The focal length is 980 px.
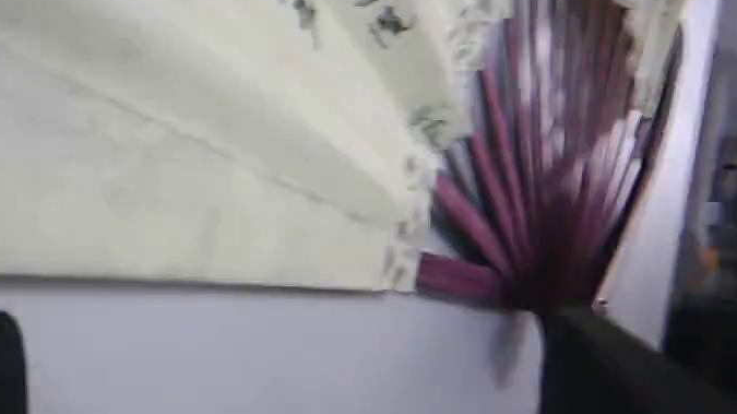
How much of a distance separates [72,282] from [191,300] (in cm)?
3.1

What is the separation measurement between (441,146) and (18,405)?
0.501 feet

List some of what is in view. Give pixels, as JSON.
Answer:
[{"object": "fan", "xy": [79, 83]}]

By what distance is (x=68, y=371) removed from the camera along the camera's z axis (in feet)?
0.449

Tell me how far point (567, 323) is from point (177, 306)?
68 millimetres

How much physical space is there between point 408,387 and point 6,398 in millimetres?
162

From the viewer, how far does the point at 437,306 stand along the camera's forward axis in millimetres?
272

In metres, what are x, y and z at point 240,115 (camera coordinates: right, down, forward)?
(-0.020, -0.015, 0.157)

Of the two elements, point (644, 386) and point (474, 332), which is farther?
point (474, 332)

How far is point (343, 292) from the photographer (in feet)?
0.705

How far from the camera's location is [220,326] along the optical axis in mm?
172

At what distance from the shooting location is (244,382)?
0.183 m

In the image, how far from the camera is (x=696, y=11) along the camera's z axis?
0.625 metres

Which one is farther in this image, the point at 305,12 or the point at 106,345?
the point at 305,12

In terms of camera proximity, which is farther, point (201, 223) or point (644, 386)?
point (201, 223)

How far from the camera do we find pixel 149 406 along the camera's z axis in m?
0.156

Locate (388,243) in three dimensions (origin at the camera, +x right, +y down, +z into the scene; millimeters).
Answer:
(4, 8, 227)

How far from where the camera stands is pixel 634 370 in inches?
4.11
